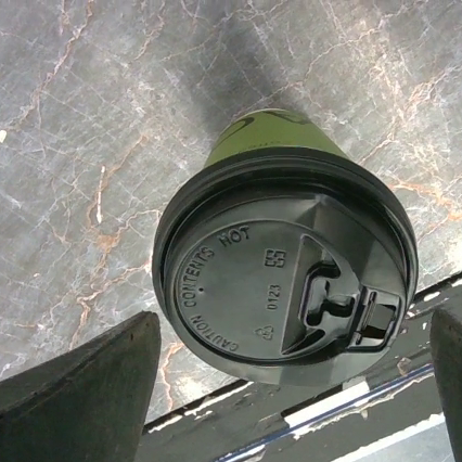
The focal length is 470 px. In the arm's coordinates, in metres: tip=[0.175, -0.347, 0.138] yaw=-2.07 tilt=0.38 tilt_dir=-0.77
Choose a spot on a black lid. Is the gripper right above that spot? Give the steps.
Black lid: pixel (286, 243)
Spot straight below the gripper: (291, 308)
Gap right in the picture: about -0.001 m
Gap up in the picture: about 0.025 m
Picture right, in the arm's axes = (cos(yaw), sin(yaw)) = (cos(-2.07), sin(-2.07)) = (-0.479, -0.878)
Picture up, in the arm's axes = (-sin(yaw), cos(yaw)) = (0.878, -0.479)
Move = gap right * picture right + gap up * picture up = -0.001 * (-0.479, -0.878) + 0.025 * (0.878, -0.479) = (0.022, -0.011) m
New position = tip + move = (0.175, -0.347) + (0.022, -0.011) = (0.197, -0.358) m
Distance to move = sqrt(0.022^2 + (-0.011)^2) = 0.025 m
Lined up (within 0.02 m)? 0.025 >= 0.02, so no
